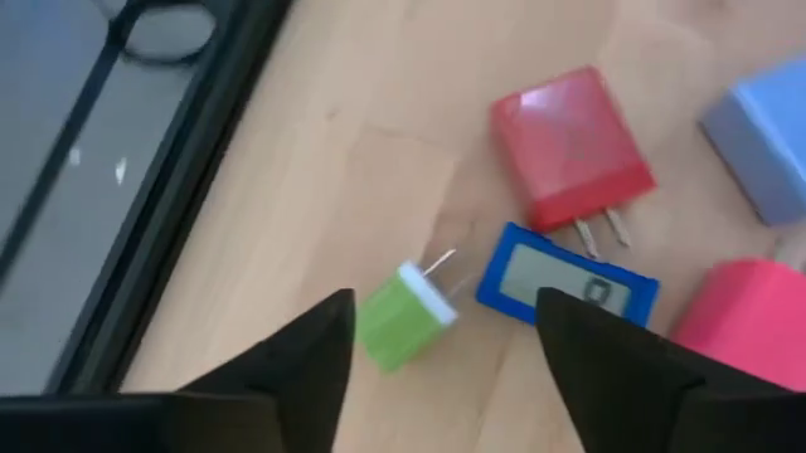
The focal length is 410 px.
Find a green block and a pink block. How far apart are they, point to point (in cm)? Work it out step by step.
Green block: pixel (403, 315), depth ≈ 14.5 cm
Pink block: pixel (743, 321), depth ≈ 12.9 cm
Offset in the image plane ≈ 10.9 cm
Depth offset = 14.5 - 12.9 = 1.6 cm
Total distance = √(offset in the image plane² + depth offset²) = √(10.9² + 1.6²) = 11.0 cm
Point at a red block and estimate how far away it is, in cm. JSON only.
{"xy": [569, 145], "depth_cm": 15.0}
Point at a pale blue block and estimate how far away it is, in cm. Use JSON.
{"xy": [762, 126], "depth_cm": 14.8}
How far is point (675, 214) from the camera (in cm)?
16.7
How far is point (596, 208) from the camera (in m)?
0.151
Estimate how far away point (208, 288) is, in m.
0.188
